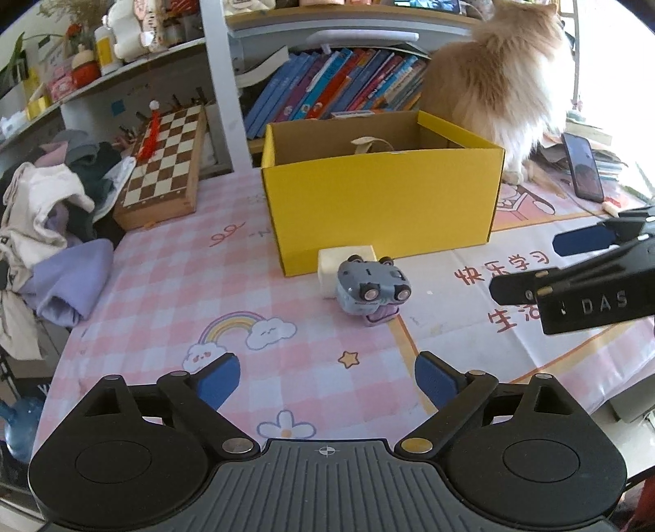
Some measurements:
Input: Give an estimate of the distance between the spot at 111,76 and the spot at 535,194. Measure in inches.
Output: 35.0 in.
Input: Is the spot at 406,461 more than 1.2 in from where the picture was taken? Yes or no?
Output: Yes.
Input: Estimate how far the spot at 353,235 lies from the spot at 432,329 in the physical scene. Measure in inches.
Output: 4.5 in.
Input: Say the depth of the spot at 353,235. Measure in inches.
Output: 11.4 in.
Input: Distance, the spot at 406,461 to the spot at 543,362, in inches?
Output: 8.8 in.
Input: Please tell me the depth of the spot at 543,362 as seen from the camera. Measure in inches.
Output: 8.0 in.
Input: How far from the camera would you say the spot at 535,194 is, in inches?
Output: 16.8 in.
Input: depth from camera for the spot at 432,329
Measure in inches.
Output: 9.7 in.
